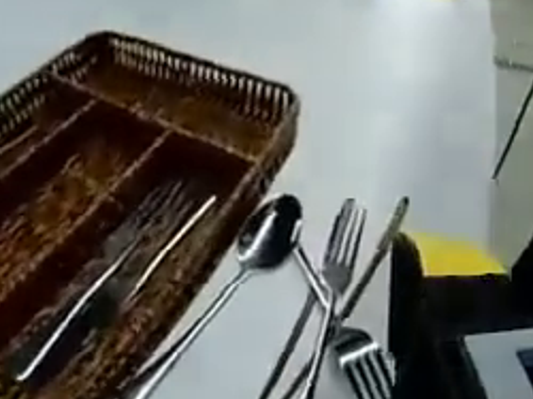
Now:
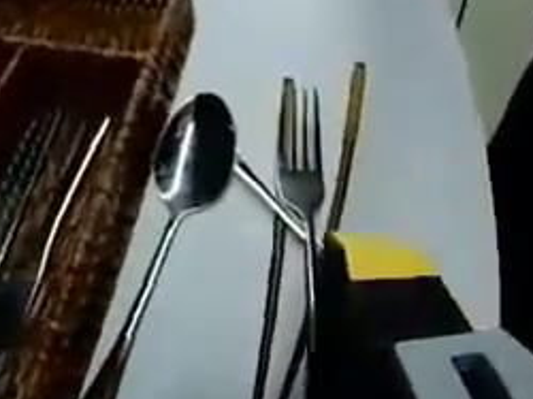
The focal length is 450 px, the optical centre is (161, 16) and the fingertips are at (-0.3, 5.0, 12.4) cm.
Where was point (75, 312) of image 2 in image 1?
[164, 310]
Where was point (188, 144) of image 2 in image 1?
[267, 227]
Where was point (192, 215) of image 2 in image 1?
[256, 274]
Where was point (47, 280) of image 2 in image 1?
[145, 288]
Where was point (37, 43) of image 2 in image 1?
[177, 130]
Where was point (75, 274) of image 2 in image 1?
[173, 285]
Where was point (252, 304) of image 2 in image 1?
[277, 341]
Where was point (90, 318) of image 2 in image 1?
[168, 320]
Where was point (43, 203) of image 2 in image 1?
[154, 241]
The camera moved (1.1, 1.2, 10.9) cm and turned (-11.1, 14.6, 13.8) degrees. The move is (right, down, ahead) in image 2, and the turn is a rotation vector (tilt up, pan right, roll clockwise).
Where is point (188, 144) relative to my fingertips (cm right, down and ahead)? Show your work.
In image 1: (267, 227)
Lens distortion: too large to triangulate
Depth by eye ≈ 23.4 cm
Right of the camera ≈ 1.5 cm
Down from the camera ≈ 6.8 cm
From the fingertips = (right, down, depth) - fingertips = (1.5, 6.8, 23.4) - (-0.3, 5.0, 12.4) = (1.8, 1.8, 11.0) cm
If I closed now, would that point be between the fingertips? no
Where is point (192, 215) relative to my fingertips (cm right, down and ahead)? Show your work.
In image 1: (256, 274)
Lens distortion: too large to triangulate
Depth by eye ≈ 22.1 cm
Right of the camera ≈ 1.6 cm
Down from the camera ≈ 10.5 cm
From the fingertips = (right, down, depth) - fingertips = (1.6, 10.5, 22.1) - (-0.3, 5.0, 12.4) = (1.9, 5.5, 9.7) cm
If I closed now, would that point be between the fingertips? no
